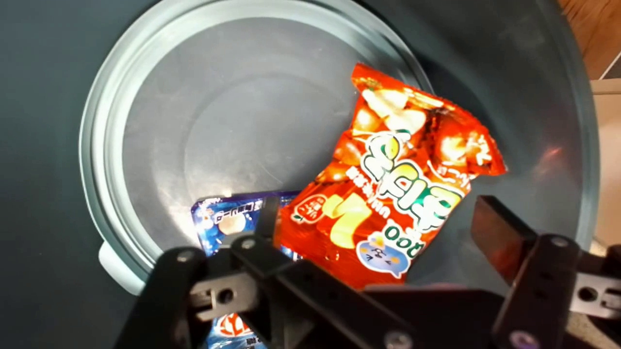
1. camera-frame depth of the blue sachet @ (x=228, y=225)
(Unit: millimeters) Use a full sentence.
In this image, the depth of the blue sachet @ (x=228, y=225) is roughly 232 millimetres.
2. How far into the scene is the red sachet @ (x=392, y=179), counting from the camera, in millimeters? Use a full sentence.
Seen from the camera, the red sachet @ (x=392, y=179) lies at a depth of 207 millimetres.
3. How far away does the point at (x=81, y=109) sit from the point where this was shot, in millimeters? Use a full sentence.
By my estimate, the point at (x=81, y=109) is 207 millimetres from the camera.
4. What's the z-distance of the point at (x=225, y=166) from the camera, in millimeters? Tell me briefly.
The point at (x=225, y=166) sits 239 millimetres from the camera.
